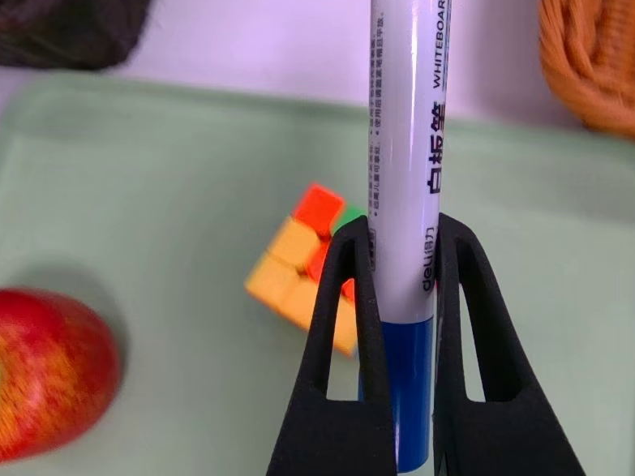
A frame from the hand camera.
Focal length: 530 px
What is the depth value of the white marker located at (405,126)?

About 10.3 cm

How far does the camera sit from the puzzle cube located at (302,268)?

About 22.7 cm

What's the camera depth reading for the spot at (216,221)?

About 29.9 cm

Distance, the white marker located at (405,126) to the puzzle cube located at (302,268)?

About 13.0 cm

